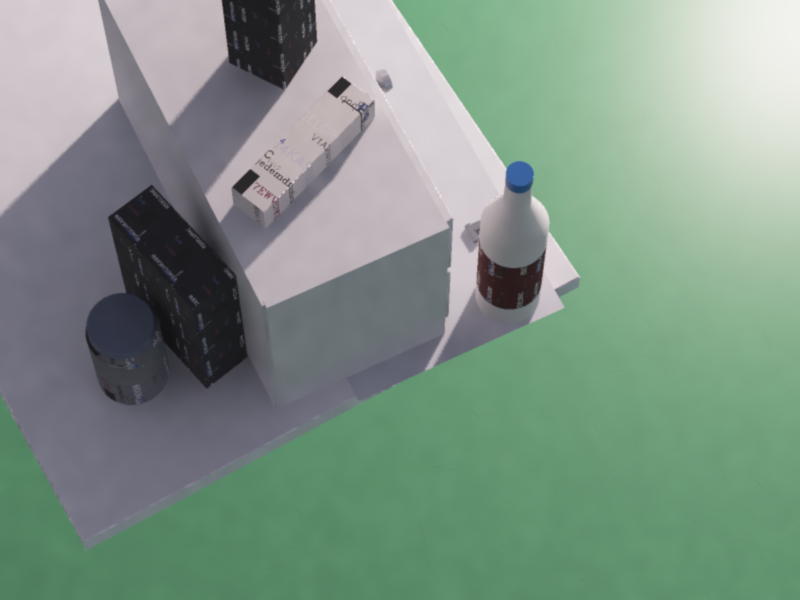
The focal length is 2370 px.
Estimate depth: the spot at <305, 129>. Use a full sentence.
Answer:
The camera sees the spot at <305, 129> at a depth of 251 centimetres.
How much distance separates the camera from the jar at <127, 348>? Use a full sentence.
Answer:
Relative to the camera, the jar at <127, 348> sits at a depth of 259 centimetres.
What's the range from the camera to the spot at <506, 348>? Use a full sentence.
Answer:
The distance from the camera to the spot at <506, 348> is 346 centimetres.
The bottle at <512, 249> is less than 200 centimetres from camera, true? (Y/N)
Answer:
N.
